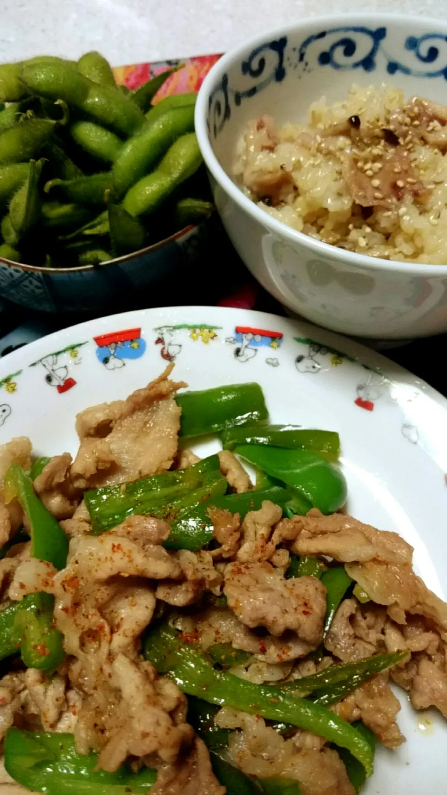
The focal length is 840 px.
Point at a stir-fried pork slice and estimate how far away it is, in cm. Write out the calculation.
Position in the image: (346, 539)
Endpoints: (281, 523), (411, 552)
Apparent span = sqrt((411 - 281)^2 + (552 - 523)^2) = 133 px
True span: about 4.6 cm
Distance from the camera = focal length * true span / apparent span = 840 * 4.6 / 133 = 29.1 cm
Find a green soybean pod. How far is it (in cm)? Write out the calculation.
Position in the image: (84, 94)
Endpoints: (24, 67), (143, 122)
Apparent span = sqrt((143 - 24)^2 + (122 - 67)^2) = 131 px
True span: about 5.4 cm
Distance from the camera = focal length * true span / apparent span = 840 * 5.4 / 131 = 34.6 cm
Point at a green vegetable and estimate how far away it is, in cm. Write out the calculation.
Position in the image: (247, 693)
Endpoints: (143, 644), (372, 755)
Apparent span = sqrt((372 - 143)^2 + (755 - 644)^2) = 254 px
True span: about 8.1 cm
Distance from the camera = focal length * true span / apparent span = 840 * 8.1 / 254 = 26.8 cm
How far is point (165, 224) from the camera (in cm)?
35.2
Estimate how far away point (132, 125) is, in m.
0.352
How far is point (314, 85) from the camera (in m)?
0.340
